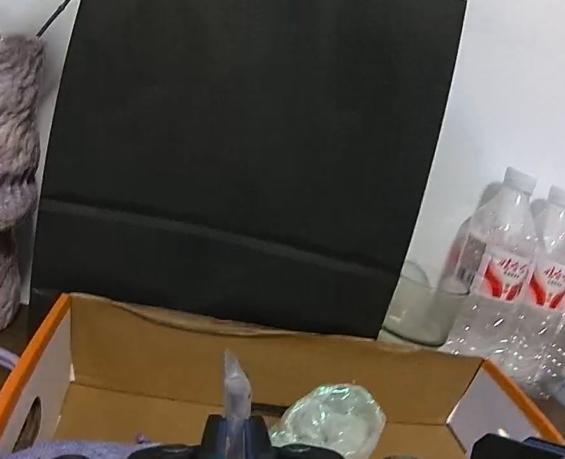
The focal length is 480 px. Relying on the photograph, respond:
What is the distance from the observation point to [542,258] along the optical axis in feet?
1.394

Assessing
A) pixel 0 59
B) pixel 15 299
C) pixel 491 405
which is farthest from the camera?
pixel 15 299

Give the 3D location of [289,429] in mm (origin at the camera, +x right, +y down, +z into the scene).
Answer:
(6, 119, 269)

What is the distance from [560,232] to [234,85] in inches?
13.92

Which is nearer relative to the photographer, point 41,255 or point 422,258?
point 41,255

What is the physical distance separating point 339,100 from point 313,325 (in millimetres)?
155

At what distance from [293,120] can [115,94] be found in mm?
116

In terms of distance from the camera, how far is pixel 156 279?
31.5 centimetres

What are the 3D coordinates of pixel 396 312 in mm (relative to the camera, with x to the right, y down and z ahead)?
(105, 73, 423)

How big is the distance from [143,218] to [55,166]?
7.0cm

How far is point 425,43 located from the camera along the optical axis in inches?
11.51

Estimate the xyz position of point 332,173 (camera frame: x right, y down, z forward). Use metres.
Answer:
(0.033, -0.037, 0.313)

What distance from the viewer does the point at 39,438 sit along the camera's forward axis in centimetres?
22.0

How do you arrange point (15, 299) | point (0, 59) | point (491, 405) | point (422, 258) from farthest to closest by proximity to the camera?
point (422, 258) > point (15, 299) > point (491, 405) > point (0, 59)

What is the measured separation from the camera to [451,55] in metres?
0.291

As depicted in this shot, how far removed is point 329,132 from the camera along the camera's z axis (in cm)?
30.8

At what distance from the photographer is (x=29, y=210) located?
0.331 meters

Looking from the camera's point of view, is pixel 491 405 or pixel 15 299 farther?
pixel 15 299

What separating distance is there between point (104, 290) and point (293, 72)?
0.194 metres

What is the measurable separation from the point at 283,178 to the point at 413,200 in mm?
88

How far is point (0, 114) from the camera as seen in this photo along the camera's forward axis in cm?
28.3

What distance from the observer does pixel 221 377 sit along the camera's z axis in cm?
32.6
